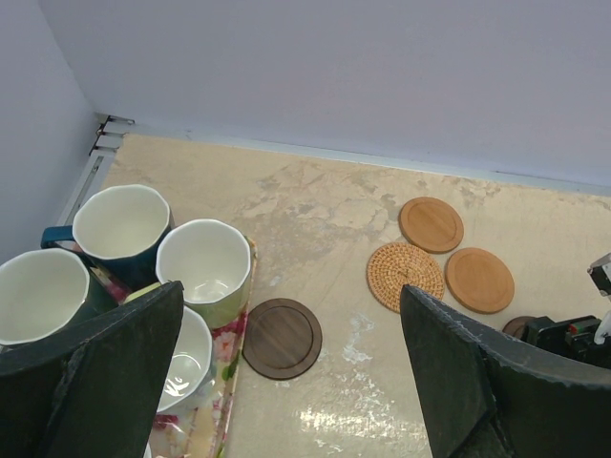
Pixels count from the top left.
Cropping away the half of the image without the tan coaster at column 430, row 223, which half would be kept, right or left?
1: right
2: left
1: right
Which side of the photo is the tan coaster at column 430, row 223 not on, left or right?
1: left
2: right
1: left
